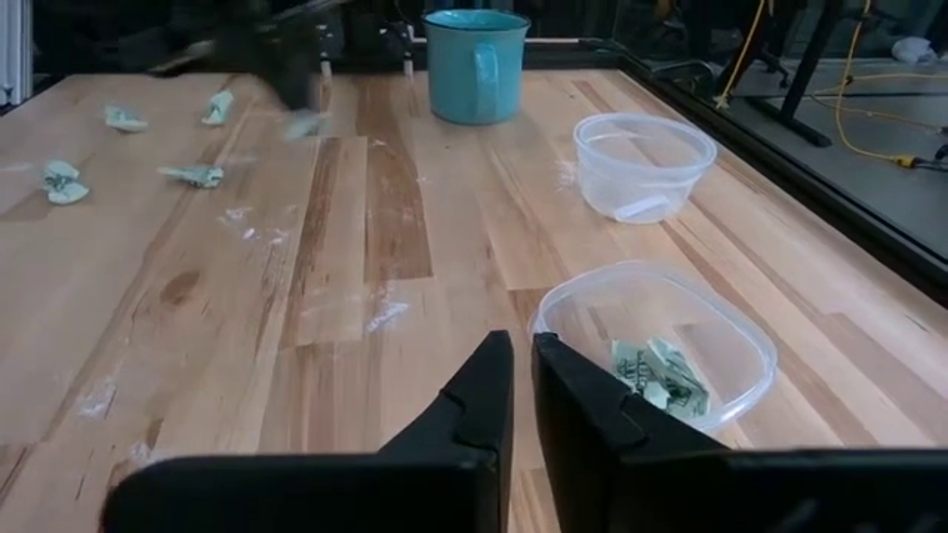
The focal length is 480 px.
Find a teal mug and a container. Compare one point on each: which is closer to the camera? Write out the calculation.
Teal mug: at (476, 36), depth ≈ 45.2 cm
Container: at (624, 141), depth ≈ 40.3 cm
Comparison: 40.3 < 45.2
Answer: container
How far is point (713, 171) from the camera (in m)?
0.447
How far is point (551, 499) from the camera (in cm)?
19.6
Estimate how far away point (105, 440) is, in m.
0.208
